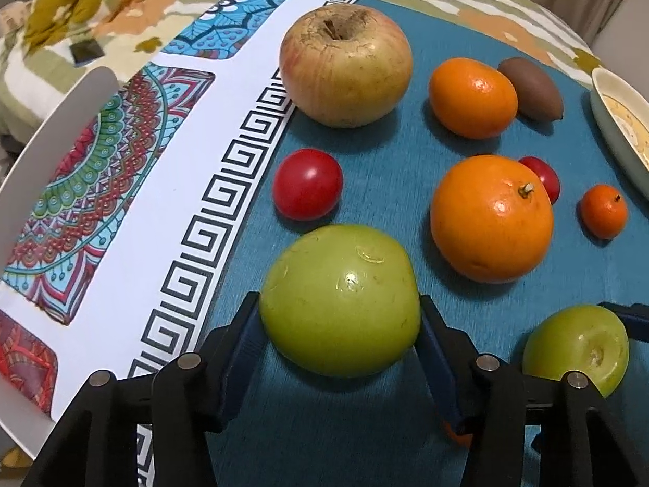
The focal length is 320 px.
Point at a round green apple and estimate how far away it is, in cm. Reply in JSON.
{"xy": [340, 300], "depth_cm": 8.9}
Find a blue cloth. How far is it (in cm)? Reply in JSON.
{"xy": [320, 460], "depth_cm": 10.2}
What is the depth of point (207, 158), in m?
0.163
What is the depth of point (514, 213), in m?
0.113
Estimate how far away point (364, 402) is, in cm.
11.7
